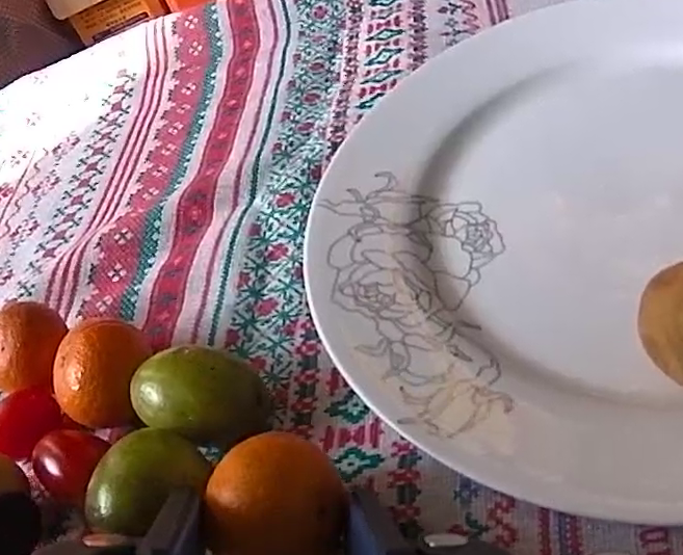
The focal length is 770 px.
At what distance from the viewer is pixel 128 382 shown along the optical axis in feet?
0.674

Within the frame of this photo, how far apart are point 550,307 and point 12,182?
10.86 inches

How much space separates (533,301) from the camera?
0.196 metres

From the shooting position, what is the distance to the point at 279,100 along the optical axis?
1.023 ft

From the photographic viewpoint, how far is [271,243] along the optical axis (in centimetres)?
25.1

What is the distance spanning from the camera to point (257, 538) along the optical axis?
131mm

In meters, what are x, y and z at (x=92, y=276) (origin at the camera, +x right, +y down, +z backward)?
(-0.090, -0.001, -0.272)

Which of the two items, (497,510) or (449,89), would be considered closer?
(497,510)

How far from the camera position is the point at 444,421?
0.551 feet

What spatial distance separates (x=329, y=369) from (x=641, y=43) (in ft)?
0.523

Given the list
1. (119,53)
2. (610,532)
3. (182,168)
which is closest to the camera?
(610,532)

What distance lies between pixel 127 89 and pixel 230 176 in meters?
0.122

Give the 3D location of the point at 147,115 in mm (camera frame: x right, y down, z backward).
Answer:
(-90, -77, -350)

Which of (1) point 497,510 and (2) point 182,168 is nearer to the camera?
(1) point 497,510

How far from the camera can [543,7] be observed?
0.977 feet

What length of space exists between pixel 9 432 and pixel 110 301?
0.208 feet

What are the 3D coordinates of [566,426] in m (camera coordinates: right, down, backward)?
(0.049, 0.031, -0.160)

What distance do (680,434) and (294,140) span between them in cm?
18.2

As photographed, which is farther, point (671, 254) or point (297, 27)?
point (297, 27)

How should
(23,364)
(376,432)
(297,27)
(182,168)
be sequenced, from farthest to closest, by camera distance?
(297,27), (182,168), (23,364), (376,432)

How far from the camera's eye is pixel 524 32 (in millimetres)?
268

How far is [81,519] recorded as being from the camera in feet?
0.646

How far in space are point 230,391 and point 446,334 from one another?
0.182 ft
